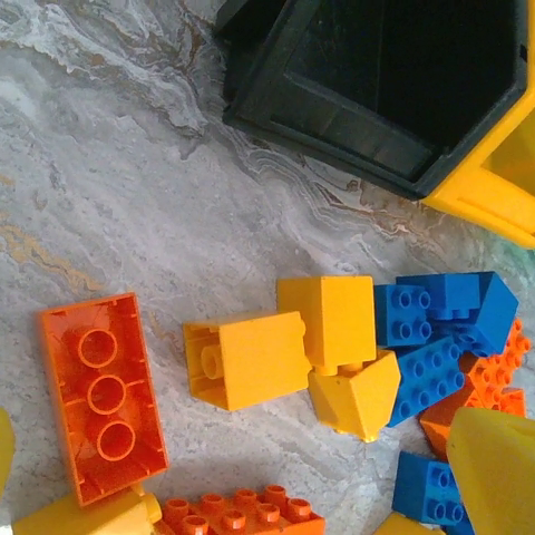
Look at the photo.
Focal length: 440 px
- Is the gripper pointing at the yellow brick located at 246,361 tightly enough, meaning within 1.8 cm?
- no
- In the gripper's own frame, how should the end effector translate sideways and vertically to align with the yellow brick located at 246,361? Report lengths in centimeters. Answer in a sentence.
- It's 0.6 cm to the right and 3.0 cm down in the gripper's frame.
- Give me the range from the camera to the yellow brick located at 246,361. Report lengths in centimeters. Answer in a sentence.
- I'd say 16.3 cm.
